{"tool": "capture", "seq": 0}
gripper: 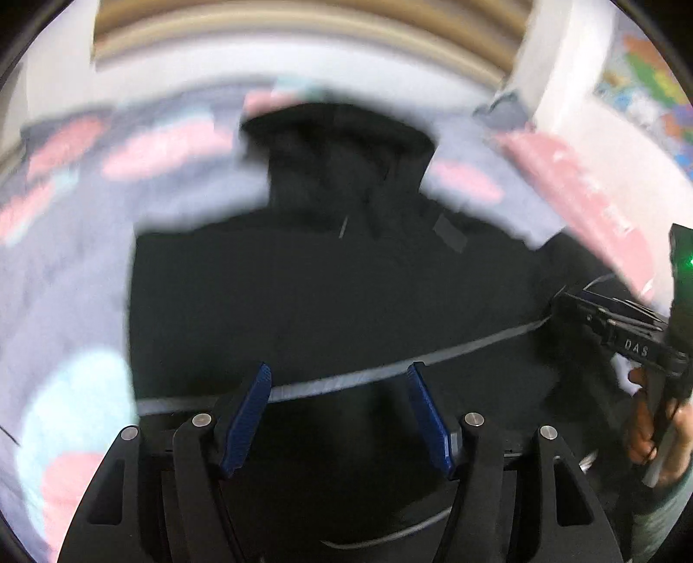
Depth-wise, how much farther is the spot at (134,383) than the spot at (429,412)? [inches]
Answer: 1.6
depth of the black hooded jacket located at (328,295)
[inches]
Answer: 8.2
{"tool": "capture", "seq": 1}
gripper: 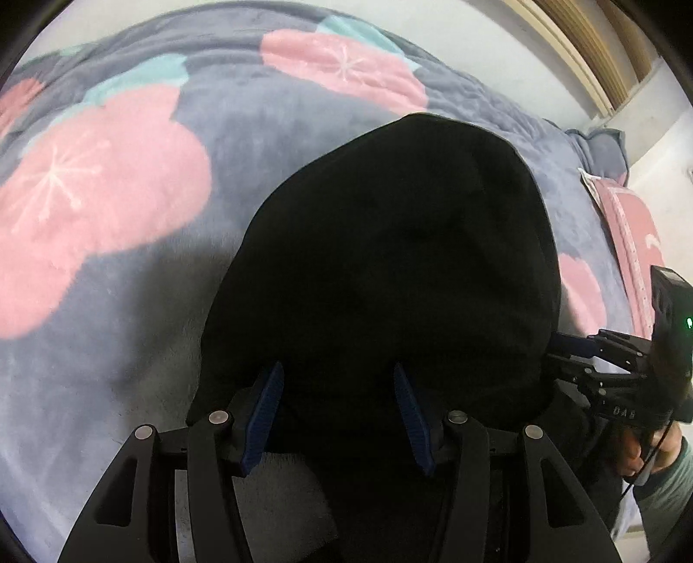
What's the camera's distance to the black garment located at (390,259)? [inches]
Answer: 4.3
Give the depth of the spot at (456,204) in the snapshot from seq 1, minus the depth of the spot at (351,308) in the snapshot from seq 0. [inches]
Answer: -3.5
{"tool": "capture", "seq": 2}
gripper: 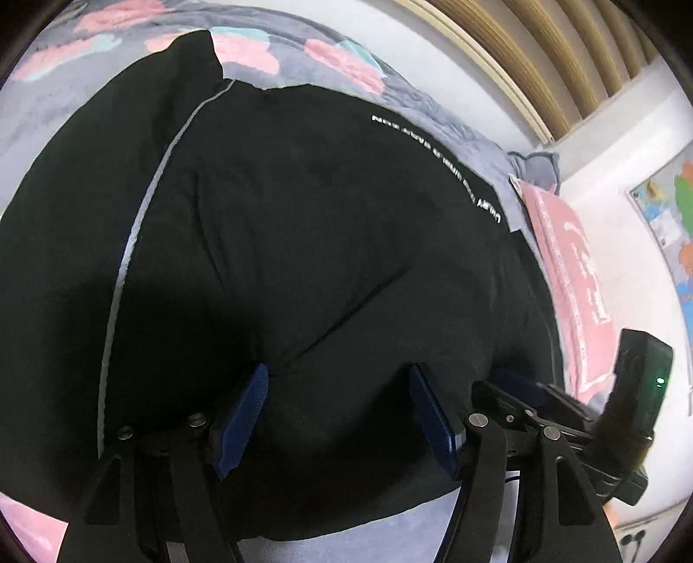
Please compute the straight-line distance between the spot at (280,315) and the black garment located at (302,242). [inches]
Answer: 1.4
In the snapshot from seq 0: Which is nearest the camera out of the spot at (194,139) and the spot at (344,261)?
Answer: spot at (344,261)
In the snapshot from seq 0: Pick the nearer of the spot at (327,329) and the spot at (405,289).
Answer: spot at (327,329)
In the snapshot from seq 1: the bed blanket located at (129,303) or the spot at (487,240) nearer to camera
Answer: bed blanket located at (129,303)
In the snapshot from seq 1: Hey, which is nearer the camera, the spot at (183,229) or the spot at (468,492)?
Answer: spot at (468,492)
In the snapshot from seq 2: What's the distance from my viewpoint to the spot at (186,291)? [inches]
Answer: 3.5
